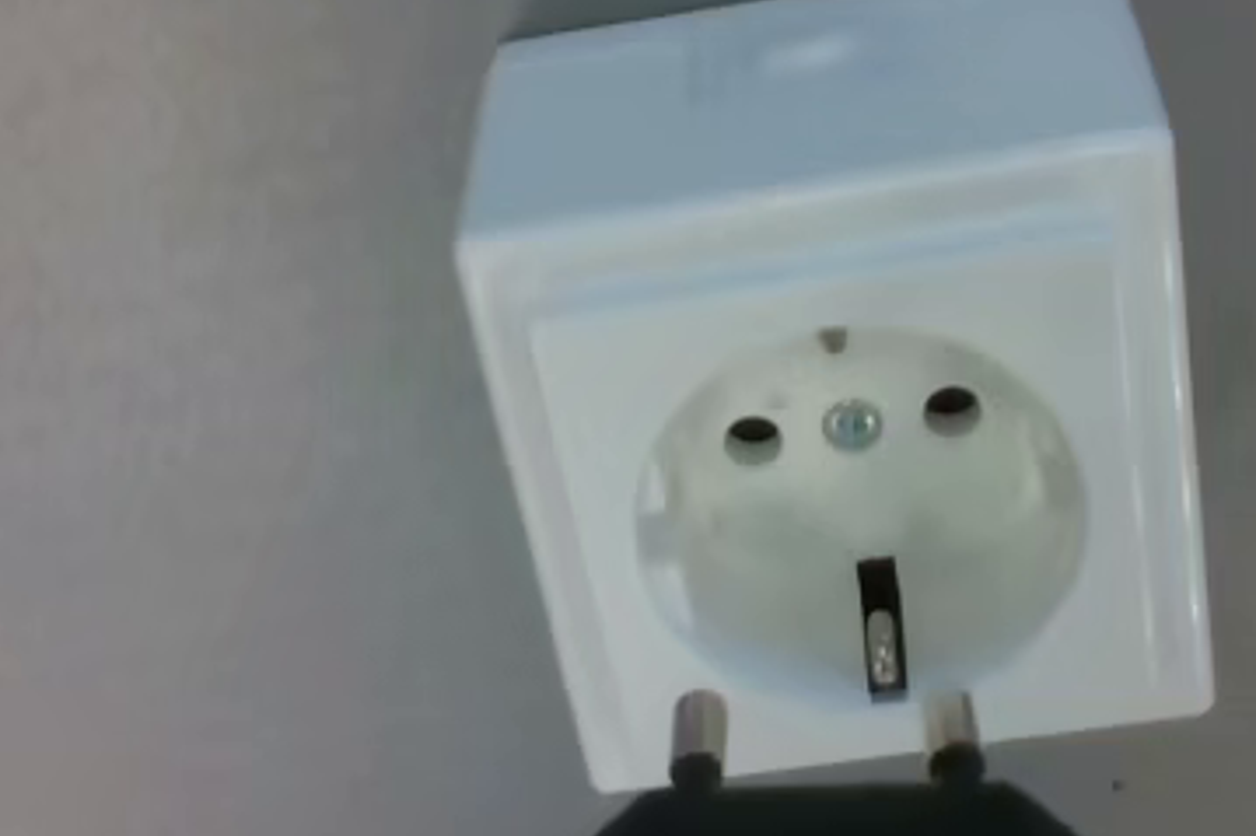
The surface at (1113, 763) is 0.00 m above the table.
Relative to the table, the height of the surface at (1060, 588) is 0.05 m.
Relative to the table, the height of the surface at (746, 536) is 0.03 m.
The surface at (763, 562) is 0.04 m above the table.
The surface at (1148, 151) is 0.04 m above the table.
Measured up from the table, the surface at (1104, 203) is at 0.04 m.
